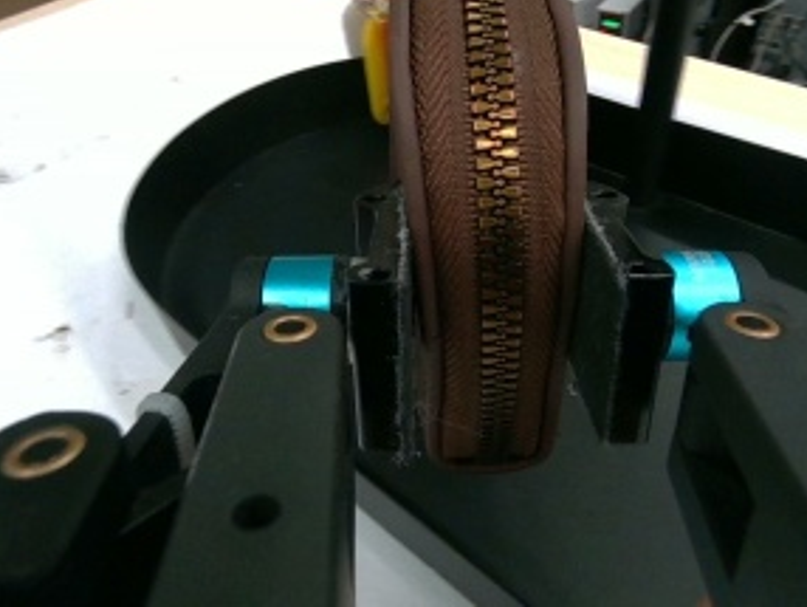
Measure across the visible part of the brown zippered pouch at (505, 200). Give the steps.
Physical size ~ 2.8 cm
Endpoints: (404, 200), (585, 200)
Size in pixels = 585 - 404 = 181 px
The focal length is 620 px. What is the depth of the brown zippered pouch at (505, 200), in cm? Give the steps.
Depth = focal length * physical size / size in pixels = 620 * 2.8 / 181 = 9.6 cm
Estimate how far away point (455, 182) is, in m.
0.091
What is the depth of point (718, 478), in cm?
7.5
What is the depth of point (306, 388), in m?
0.064
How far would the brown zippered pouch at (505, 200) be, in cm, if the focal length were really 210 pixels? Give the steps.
Depth = focal length * physical size / size in pixels = 210 * 2.8 / 181 = 3.2 cm
